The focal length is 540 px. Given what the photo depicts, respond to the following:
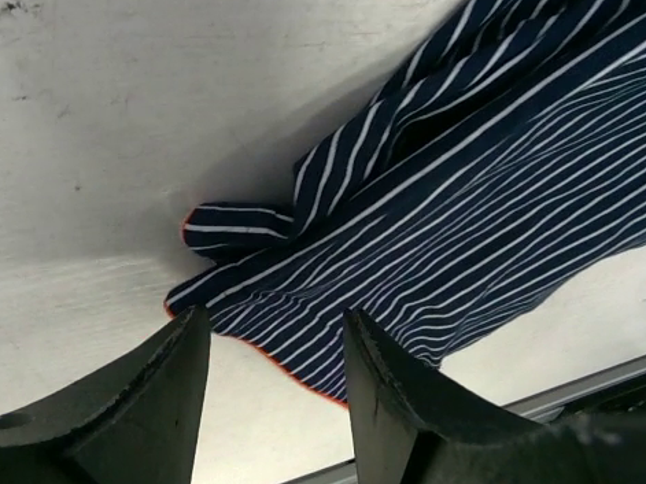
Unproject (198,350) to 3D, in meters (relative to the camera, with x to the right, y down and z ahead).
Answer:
(-0.030, 0.026, 0.129)

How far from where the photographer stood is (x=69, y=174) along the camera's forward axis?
12.7cm

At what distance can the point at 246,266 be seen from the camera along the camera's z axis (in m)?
0.161

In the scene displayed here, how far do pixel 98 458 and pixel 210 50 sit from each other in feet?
0.294

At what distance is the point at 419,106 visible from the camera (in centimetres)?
14.5

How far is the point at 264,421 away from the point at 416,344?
8.2cm

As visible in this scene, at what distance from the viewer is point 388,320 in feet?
0.737

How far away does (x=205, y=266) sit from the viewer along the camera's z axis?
16.8cm

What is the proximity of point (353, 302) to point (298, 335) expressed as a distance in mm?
25

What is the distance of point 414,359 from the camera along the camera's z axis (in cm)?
10.3

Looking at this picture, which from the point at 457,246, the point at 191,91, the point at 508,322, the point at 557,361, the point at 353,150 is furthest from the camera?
the point at 557,361

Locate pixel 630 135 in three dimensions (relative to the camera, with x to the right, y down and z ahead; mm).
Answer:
(111, -38, 199)

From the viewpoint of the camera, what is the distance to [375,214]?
0.507ft

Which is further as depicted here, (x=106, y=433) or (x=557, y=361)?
(x=557, y=361)

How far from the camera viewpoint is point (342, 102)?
14.6 cm

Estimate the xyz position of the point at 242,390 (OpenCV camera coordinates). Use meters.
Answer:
(-0.035, 0.064, 0.230)

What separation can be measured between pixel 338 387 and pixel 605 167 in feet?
0.470

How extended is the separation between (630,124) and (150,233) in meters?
0.168

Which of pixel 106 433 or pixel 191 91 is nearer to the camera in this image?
pixel 106 433

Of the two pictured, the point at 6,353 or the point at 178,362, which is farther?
the point at 6,353

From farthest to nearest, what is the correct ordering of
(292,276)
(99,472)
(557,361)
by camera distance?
(557,361)
(292,276)
(99,472)

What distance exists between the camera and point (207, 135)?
13.6 centimetres

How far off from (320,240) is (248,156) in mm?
31
